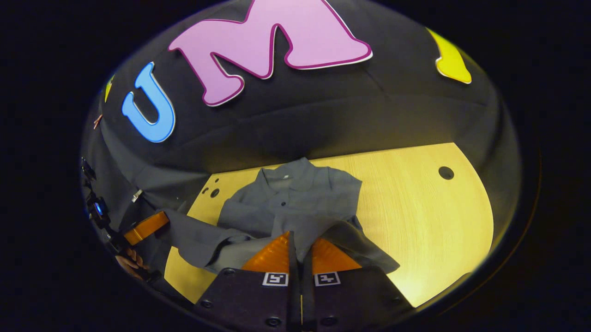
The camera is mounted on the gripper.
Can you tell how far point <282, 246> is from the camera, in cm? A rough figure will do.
~11cm.
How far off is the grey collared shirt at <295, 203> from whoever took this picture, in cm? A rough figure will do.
~39cm.
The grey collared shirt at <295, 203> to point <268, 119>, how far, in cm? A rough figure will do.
~25cm.
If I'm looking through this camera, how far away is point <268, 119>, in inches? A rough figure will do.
~13in.
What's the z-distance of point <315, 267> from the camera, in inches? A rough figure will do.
~3in.
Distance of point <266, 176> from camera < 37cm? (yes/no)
No.
